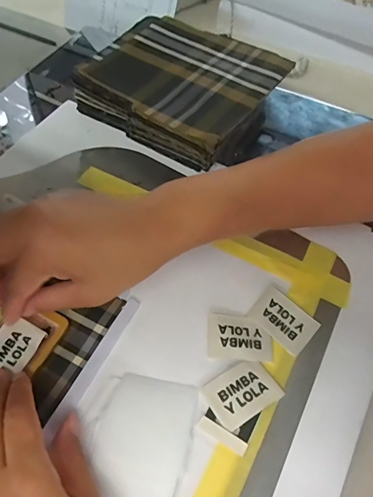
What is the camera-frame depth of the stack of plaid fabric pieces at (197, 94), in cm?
41.3
